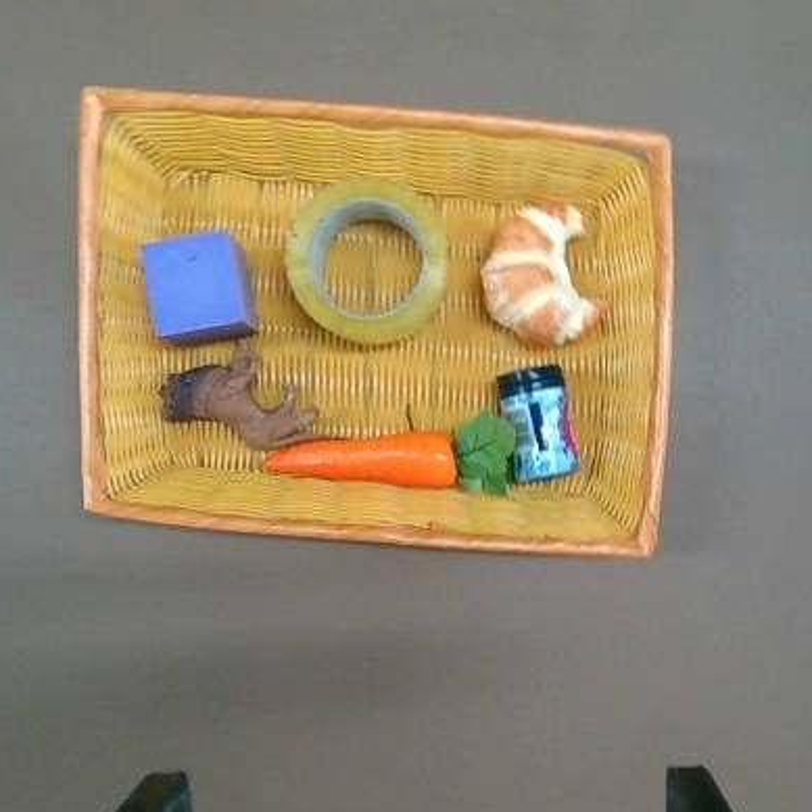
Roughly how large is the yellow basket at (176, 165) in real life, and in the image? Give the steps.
Physical size ~ 39.4 cm
Edges: (80, 304), (668, 344)
Size in pixels = sqrt((668 - 80)**2 + (344 - 304)**2) = 589 px
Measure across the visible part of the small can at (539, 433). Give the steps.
Physical size ~ 7.6 cm
Edges: (528, 370), (548, 477)
Size in pixels = sqrt((548 - 528)**2 + (477 - 370)**2) = 109 px
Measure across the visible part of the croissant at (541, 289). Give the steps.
Physical size ~ 9.4 cm
Edges: (521, 211), (556, 343)
Size in pixels = sqrt((556 - 521)**2 + (343 - 211)**2) = 137 px
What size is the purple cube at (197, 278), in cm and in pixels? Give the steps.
Physical size ~ 7.0 cm
Edges: (191, 236), (208, 341)
Size in pixels = sqrt((208 - 191)**2 + (341 - 236)**2) = 106 px
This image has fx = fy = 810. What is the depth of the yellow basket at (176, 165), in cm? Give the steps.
Distance = focal length * physical size / size in pixels = 810 * 39.4 / 589 = 54.2 cm
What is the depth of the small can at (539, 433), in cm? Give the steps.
Distance = focal length * physical size / size in pixels = 810 * 7.6 / 109 = 56.5 cm
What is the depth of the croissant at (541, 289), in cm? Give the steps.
Distance = focal length * physical size / size in pixels = 810 * 9.4 / 137 = 55.6 cm
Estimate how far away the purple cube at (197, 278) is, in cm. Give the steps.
Distance = focal length * physical size / size in pixels = 810 * 7.0 / 106 = 53.5 cm
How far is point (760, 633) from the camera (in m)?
0.63
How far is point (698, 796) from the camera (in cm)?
13.4
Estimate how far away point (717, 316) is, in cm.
61.2
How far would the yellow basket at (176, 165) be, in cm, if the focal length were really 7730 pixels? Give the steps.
Distance = focal length * physical size / size in pixels = 7730 * 39.4 / 589 = 517.1 cm
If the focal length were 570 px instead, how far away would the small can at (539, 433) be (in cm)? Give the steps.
Distance = focal length * physical size / size in pixels = 570 * 7.6 / 109 = 39.7 cm
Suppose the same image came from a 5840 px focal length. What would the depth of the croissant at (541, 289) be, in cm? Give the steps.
Distance = focal length * physical size / size in pixels = 5840 * 9.4 / 137 = 400.7 cm
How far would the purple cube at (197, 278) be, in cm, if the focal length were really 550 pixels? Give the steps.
Distance = focal length * physical size / size in pixels = 550 * 7.0 / 106 = 36.3 cm
